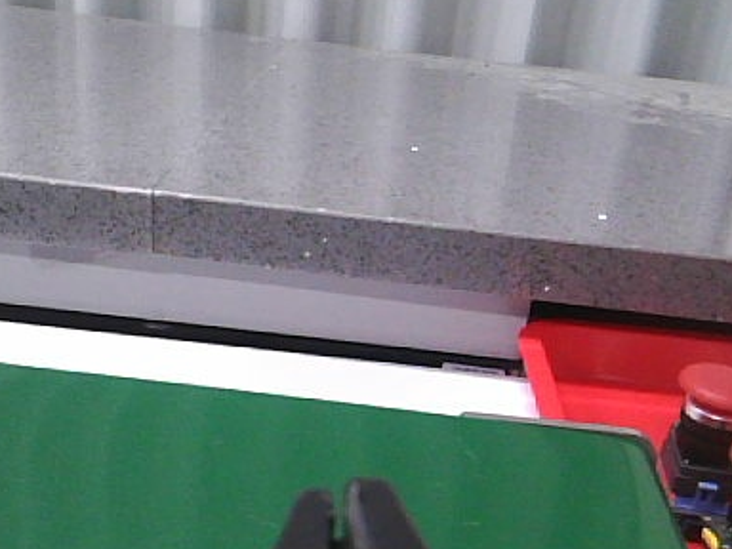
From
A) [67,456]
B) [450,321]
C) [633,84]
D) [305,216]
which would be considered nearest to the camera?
[67,456]

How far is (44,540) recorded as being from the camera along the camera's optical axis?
28.9 cm

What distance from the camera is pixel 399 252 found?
530 mm

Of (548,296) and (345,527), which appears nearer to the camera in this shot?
(345,527)

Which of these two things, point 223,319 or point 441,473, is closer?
point 441,473

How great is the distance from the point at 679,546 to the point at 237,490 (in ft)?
0.498

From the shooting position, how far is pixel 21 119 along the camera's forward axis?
2.065 ft

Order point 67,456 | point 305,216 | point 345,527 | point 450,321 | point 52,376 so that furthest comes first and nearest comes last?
point 450,321, point 305,216, point 52,376, point 67,456, point 345,527

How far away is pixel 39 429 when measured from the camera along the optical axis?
343mm

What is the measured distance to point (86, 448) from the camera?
0.335 metres

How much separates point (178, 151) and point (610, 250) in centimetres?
27.5

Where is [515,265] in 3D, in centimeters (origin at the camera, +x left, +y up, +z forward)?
(-8.4, 0.5, 52.8)

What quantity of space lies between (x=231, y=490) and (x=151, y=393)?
7.1 cm

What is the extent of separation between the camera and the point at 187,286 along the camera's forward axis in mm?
559

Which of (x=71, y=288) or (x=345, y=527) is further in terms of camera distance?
(x=71, y=288)

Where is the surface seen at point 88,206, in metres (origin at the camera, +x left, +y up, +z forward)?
(0.157, 0.038, 0.528)

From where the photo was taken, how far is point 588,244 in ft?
1.705

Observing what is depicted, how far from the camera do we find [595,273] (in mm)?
526

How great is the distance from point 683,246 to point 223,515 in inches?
12.99

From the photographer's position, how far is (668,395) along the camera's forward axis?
56.0 cm

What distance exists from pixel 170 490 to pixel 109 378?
0.262 ft

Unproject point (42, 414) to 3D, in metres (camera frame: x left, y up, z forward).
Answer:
(0.123, -0.053, 0.353)

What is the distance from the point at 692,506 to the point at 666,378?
0.144 m
